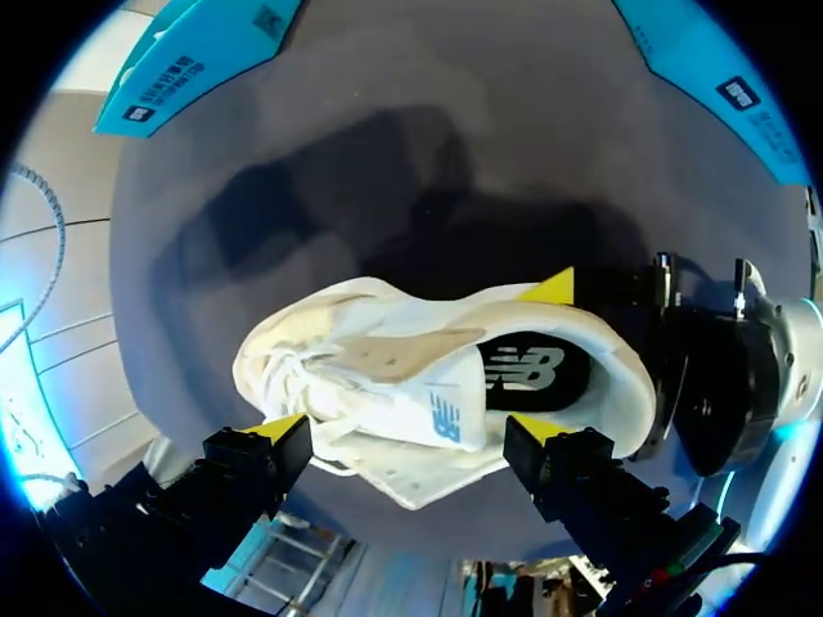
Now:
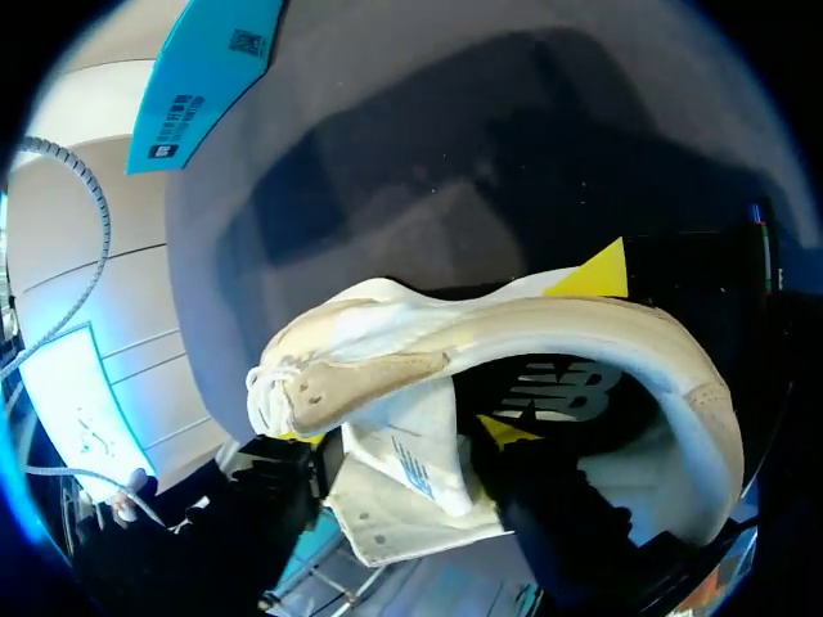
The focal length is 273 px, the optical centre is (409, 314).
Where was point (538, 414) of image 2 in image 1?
[505, 385]
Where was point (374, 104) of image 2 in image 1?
[386, 125]
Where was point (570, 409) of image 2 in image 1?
[528, 381]
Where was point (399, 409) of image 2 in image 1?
[440, 369]
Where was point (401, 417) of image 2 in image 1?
[442, 375]
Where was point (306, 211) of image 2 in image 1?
[298, 207]
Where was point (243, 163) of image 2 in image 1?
[228, 146]
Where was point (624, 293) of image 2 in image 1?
[571, 302]
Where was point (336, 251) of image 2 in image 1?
[325, 249]
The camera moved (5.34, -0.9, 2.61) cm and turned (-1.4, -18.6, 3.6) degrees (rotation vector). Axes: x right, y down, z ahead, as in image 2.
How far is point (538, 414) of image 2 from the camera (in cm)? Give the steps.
In image 1: (505, 385)
Lens distortion: too large to triangulate
Depth by eye ≈ 10.9 cm
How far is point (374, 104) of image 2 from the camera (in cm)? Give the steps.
In image 1: (386, 125)
Lens distortion: too large to triangulate
Depth by eye ≈ 14.6 cm
